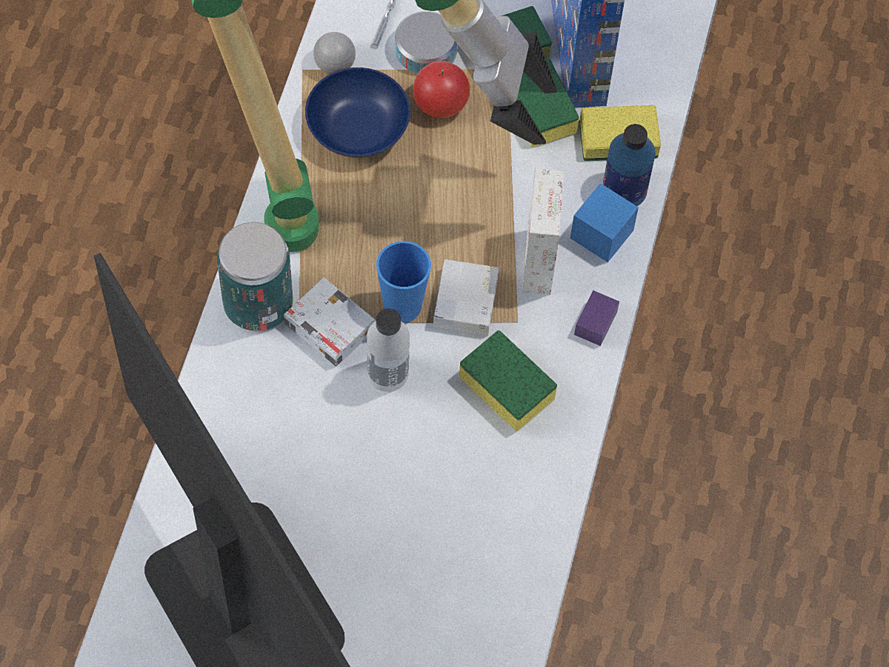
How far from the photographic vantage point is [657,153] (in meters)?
2.85

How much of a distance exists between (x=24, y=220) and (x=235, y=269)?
3.367 ft

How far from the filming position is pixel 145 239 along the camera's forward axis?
352.7 cm

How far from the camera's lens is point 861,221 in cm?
358.1

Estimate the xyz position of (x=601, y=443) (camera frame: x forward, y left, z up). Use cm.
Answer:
(266.8, -19.4, -13.6)

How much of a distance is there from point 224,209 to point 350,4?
689mm

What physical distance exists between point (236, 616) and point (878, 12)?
6.072ft

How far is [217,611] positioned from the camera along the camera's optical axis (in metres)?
2.54

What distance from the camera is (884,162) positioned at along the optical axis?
363.4cm

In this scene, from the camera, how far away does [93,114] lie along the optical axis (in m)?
3.63

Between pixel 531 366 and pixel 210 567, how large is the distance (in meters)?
0.50

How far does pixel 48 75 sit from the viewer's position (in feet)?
12.03

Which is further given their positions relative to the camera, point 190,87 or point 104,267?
point 190,87

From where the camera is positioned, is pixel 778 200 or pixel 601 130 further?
pixel 778 200

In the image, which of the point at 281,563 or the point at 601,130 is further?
the point at 601,130

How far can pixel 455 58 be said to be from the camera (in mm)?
2913

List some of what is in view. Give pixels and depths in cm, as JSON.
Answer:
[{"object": "cup", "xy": [404, 278], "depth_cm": 272.8}]

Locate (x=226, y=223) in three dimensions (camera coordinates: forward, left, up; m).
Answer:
(3.545, 0.358, 0.181)
